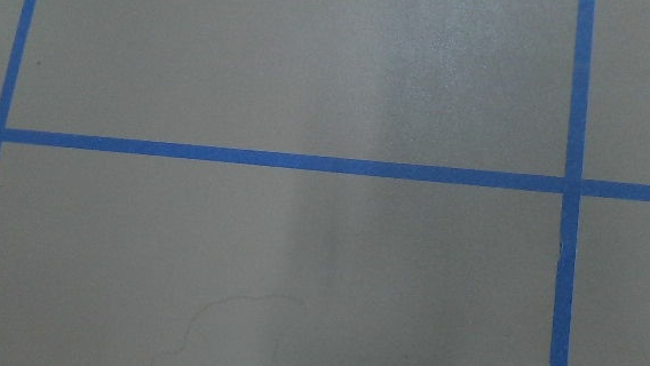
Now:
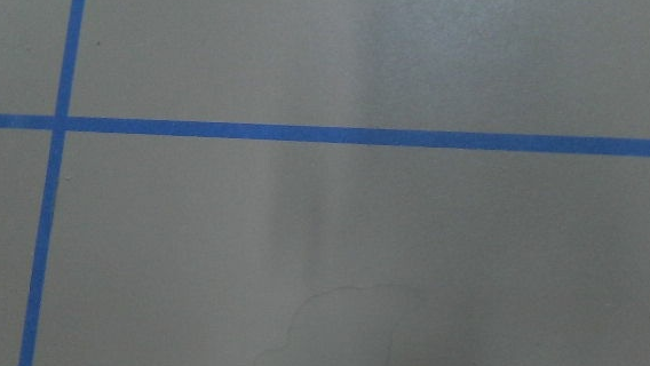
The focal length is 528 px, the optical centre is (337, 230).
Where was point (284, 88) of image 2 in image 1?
[200, 114]
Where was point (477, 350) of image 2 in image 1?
[353, 359]
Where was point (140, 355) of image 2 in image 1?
[49, 350]
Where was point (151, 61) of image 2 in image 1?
[84, 82]
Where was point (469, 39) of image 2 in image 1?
[366, 80]
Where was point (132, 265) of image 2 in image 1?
[49, 267]
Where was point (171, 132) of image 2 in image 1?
[96, 147]
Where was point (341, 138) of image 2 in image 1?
[247, 162]
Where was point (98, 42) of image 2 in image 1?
[39, 63]
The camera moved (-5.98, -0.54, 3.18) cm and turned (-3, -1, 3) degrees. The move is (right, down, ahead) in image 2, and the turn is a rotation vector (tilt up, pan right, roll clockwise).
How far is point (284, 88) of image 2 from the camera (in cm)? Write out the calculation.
Match in image 1: (200, 114)
Lens distortion: small
With the camera's turn undone = (200, 114) rotated by (3, 1, -3) degrees = (201, 92)
Parallax in x = 201 − 284 = -83 px
Pixels from centre = 201 − 337 = -136 px
Depth = (focal length × move right − pixels from centre × move ahead) ÷ parallax = (528 × (-5.98) − (-136) × 3.18) ÷ (-83) = (-3157.44 − (-432.48)) ÷ (-83) = -2724.96 ÷ (-83) = 32.8 cm
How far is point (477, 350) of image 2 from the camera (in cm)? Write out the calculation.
Match in image 1: (353, 359)
Lens distortion: small
With the camera's turn undone = (353, 359) rotated by (3, 1, -3) degrees = (368, 329)
Parallax in x = 368 − 477 = -109 px
Pixels from centre = 368 − 337 = 31 px
Depth = (focal length × move right − pixels from centre × move ahead) ÷ parallax = (528 × (-5.98) − 31 × 3.18) ÷ (-109) = (-3157.44 − 98.58) ÷ (-109) = -3256.02 ÷ (-109) = 29.9 cm
